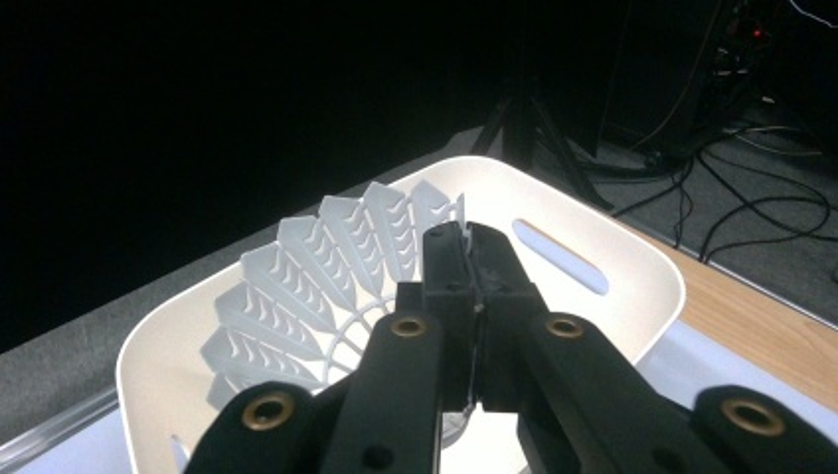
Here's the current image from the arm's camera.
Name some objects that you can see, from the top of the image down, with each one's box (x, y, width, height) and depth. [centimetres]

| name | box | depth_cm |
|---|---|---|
| black tripod | [470, 0, 143, 209] | 142.8 |
| black cable | [536, 130, 150, 54] | 146.7 |

